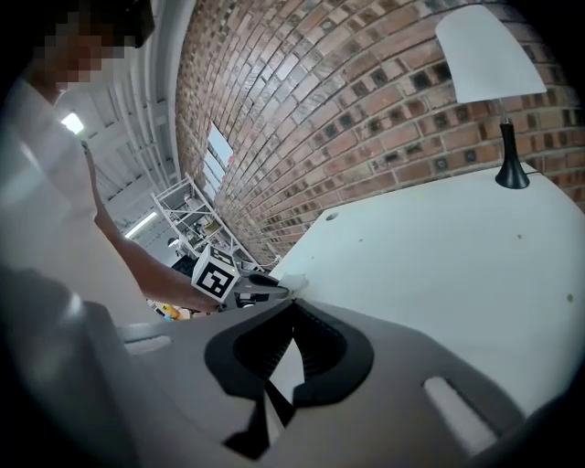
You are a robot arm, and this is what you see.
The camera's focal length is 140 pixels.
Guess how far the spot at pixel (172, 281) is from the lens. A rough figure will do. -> 197 millimeters.
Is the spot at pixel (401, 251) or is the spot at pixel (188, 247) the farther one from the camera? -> The spot at pixel (188, 247).
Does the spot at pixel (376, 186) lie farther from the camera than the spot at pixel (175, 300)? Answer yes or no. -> Yes.
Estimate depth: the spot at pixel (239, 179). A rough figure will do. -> 988 millimeters.
